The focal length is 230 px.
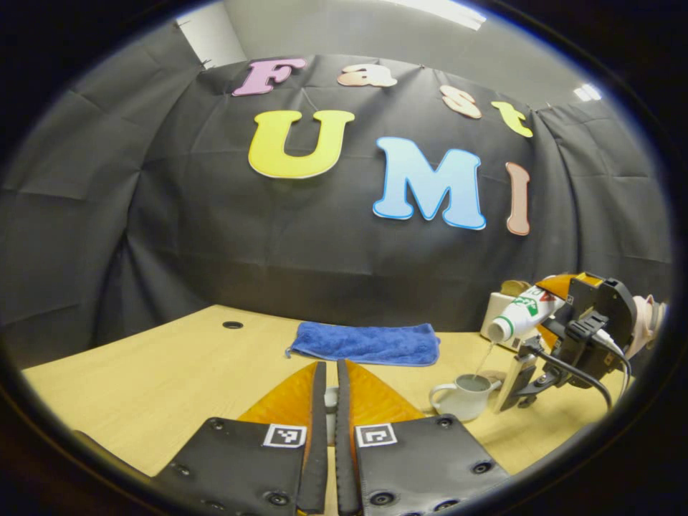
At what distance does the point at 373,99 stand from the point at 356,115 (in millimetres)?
138

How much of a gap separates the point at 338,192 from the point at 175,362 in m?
0.672

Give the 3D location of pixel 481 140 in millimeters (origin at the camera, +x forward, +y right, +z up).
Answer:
(726, 586, 561)

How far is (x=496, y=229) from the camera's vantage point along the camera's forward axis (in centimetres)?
70.9

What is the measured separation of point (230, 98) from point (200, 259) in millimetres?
750

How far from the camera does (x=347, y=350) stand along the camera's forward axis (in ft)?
1.612

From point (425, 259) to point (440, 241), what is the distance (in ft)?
0.286

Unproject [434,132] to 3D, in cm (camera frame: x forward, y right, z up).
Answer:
(72.8, 36.0, 55.6)

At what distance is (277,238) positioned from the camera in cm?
68.5

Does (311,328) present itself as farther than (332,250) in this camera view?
No

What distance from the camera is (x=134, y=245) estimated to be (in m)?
0.550

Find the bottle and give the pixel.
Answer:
(524,314)

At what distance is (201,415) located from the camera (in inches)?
7.53

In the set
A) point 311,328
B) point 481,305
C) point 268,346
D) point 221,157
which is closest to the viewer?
point 268,346

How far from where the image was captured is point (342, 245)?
700 millimetres

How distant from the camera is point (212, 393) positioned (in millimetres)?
250

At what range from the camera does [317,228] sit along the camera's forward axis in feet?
2.282

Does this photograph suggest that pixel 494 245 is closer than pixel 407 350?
No
